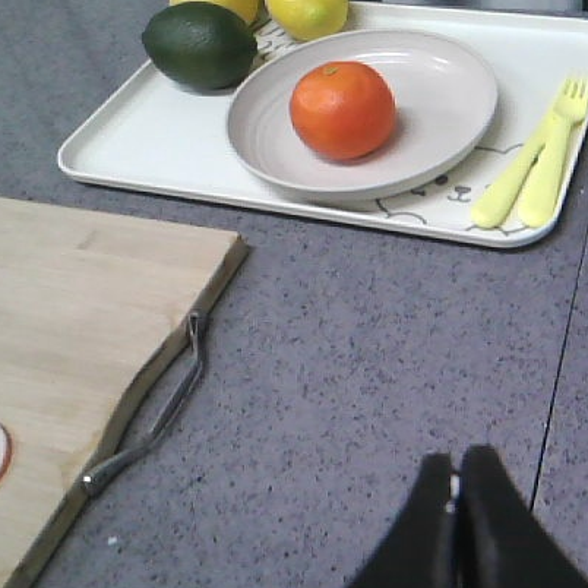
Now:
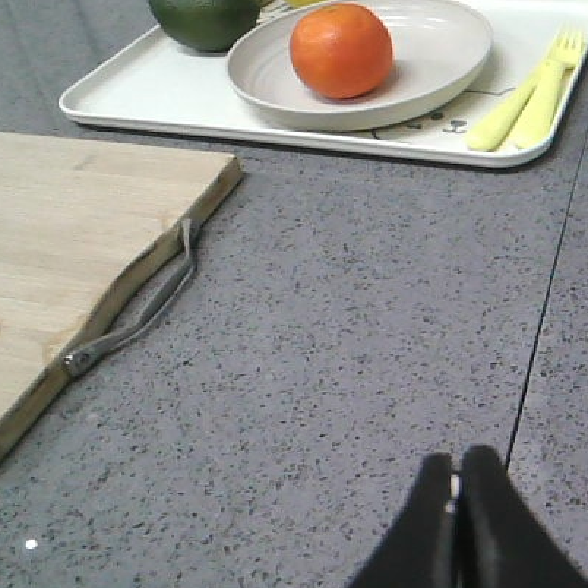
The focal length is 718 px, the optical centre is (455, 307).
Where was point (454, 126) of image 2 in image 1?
[458, 193]
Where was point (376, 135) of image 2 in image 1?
[381, 204]
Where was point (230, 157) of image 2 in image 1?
[234, 235]
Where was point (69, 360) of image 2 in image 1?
[87, 482]
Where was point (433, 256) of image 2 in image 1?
[439, 355]
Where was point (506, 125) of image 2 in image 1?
[512, 195]
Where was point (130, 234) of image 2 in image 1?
[139, 332]
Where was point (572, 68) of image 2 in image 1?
[580, 122]
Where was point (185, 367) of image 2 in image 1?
[198, 485]
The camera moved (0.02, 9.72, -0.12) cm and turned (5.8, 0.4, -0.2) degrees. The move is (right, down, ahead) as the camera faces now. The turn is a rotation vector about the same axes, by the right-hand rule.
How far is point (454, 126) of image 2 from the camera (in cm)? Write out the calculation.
Match in image 1: (458, 193)
Lens distortion: small
With the camera's turn undone = (458, 193) rotated by (-5.8, -0.4, 0.2) degrees = (453, 267)
Parallax in y = 267 − 126 = 141 px
Pixels from centre = 267 − 307 = -40 px
Depth = (focal length × move down − pixels from centre × move ahead) ÷ parallax = (718 × 9.72 − (-40) × (-0.12)) ÷ 141 = (6978.96 − 4.8) ÷ 141 = 6974.16 ÷ 141 = 49.5 cm
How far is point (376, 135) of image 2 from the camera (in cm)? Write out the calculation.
Match in image 1: (381, 204)
Lens distortion: small
With the camera's turn undone = (381, 204) rotated by (-5.8, -0.4, 0.2) degrees = (377, 277)
Parallax in y = 277 − 135 = 142 px
Pixels from centre = 277 − 307 = -30 px
Depth = (focal length × move down − pixels from centre × move ahead) ÷ parallax = (718 × 9.72 − (-30) × (-0.12)) ÷ 142 = (6978.96 − 3.6) ÷ 142 = 6975.36 ÷ 142 = 49.1 cm
